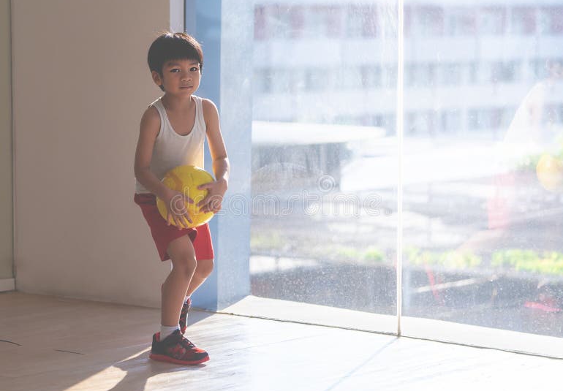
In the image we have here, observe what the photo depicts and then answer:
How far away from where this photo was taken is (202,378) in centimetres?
432

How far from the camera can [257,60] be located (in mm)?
6195

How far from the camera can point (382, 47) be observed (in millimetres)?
5644

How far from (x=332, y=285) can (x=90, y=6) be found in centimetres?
181

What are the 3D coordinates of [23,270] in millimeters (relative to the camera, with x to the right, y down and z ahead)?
(-1264, 368, 7197)

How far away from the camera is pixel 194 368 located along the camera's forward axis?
4527mm

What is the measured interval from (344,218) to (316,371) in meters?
1.47

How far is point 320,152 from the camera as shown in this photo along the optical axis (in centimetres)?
591

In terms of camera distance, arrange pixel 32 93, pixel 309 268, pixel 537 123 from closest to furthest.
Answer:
pixel 537 123 < pixel 309 268 < pixel 32 93

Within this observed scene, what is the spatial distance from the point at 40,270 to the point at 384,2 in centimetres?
240

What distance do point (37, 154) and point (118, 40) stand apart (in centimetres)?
88

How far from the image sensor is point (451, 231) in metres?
5.51

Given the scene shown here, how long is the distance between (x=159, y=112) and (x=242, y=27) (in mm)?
1451

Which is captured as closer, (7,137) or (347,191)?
(347,191)

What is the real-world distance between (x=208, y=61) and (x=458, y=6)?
1.34m

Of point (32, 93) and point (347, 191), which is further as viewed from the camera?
point (32, 93)

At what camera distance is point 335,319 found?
230 inches

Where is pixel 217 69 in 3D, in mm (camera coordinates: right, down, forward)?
(-275, -543, 6314)

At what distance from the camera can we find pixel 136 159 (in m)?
4.85

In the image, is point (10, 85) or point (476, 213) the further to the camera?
point (10, 85)

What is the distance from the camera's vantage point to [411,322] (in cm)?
555

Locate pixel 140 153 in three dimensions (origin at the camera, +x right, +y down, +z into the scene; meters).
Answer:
(-0.46, -0.14, 4.82)

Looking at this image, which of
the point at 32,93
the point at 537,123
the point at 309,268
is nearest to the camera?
the point at 537,123
